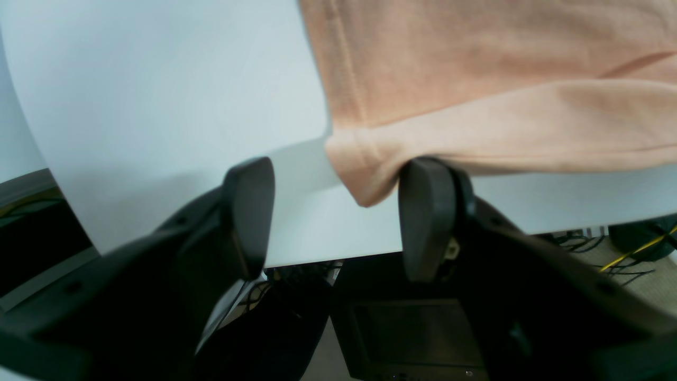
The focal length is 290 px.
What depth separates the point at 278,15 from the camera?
16.3 cm

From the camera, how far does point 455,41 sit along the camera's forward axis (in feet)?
0.454

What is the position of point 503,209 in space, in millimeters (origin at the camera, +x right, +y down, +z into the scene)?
(90, 9, 161)

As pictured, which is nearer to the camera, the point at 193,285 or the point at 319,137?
the point at 193,285

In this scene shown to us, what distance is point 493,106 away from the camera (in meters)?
0.131

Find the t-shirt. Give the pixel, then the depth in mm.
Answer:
[475,79], 132 mm

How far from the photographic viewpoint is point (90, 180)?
260 millimetres

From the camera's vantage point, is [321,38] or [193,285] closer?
[193,285]

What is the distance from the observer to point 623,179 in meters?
0.140

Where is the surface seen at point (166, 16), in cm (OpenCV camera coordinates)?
(-11.5, -11.5, 18.4)

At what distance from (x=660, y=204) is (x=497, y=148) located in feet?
0.298

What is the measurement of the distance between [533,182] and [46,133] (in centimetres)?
38.5

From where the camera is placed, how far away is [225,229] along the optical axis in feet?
0.265

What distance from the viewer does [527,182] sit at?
153 mm

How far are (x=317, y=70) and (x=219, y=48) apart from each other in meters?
0.068

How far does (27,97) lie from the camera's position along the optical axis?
244mm

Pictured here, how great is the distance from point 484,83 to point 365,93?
2.20 inches

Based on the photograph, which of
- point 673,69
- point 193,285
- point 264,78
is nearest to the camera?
point 193,285
